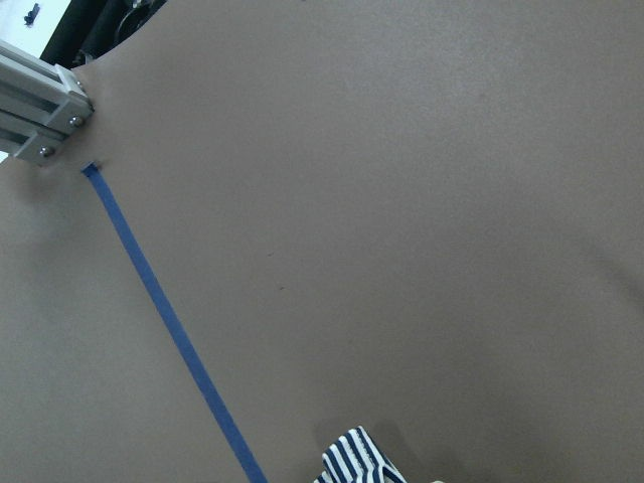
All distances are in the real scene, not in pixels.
Distance (the spot at pixel x=502, y=424, the spot at pixel x=296, y=132): 7.6in
depth of the spot at pixel x=285, y=364: 10.4in
depth at the spot at pixel x=492, y=464: 8.7in
3D distance between the spot at pixel x=514, y=455 and the spot at pixel x=285, y=364: 4.9in
less depth (the spot at pixel x=106, y=261 vs the spot at pixel x=514, y=455): The spot at pixel x=514, y=455
distance from the spot at pixel x=260, y=198 to the spot at pixel x=492, y=464: 7.4in
the spot at pixel x=296, y=132 depth value: 11.0in
the spot at pixel x=502, y=424 depth from viewpoint: 8.7in
